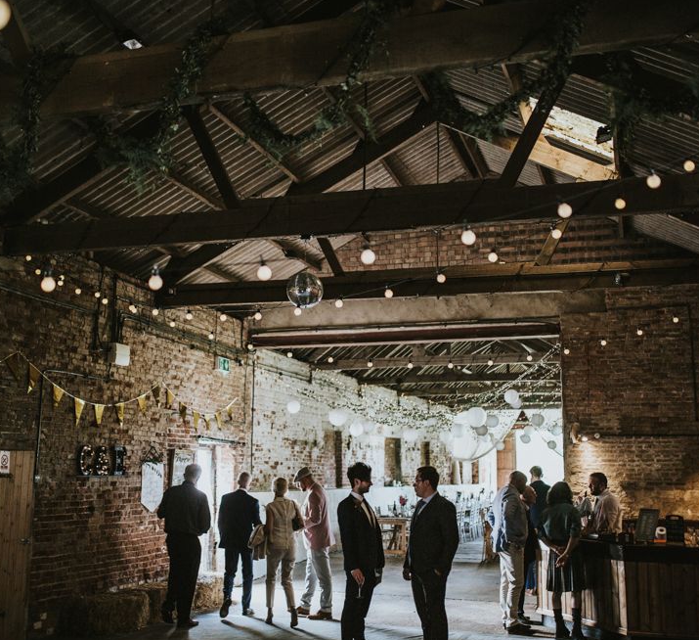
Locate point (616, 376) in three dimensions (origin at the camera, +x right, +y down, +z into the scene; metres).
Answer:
(3.90, 0.82, 11.39)

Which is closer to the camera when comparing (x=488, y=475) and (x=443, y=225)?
(x=443, y=225)

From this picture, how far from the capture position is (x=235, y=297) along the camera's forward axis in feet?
34.5

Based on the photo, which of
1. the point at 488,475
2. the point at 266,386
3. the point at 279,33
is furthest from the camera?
the point at 488,475

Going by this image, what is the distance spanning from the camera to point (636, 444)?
36.3 ft

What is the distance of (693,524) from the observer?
34.2ft

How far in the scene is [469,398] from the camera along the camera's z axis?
25.2m

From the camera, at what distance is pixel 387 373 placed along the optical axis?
793 inches

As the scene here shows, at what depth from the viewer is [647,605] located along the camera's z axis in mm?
7320

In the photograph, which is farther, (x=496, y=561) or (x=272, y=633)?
(x=496, y=561)

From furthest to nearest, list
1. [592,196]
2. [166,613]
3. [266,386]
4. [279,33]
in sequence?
[266,386] > [166,613] > [592,196] > [279,33]

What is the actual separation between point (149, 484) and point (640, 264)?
7014 millimetres

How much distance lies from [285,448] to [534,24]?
10884 millimetres

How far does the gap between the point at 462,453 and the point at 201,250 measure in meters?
13.4

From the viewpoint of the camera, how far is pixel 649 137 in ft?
26.2

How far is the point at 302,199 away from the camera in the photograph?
23.9ft

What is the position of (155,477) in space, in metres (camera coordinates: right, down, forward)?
(-2.52, 2.04, 10.14)

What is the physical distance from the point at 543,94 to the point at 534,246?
21.4 ft

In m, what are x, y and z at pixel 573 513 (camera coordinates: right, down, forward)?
(2.19, 1.89, 7.64)

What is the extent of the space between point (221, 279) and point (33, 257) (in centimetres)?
393

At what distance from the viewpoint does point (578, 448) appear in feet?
37.2

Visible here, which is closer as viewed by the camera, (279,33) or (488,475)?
(279,33)

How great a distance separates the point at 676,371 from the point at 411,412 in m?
8.55
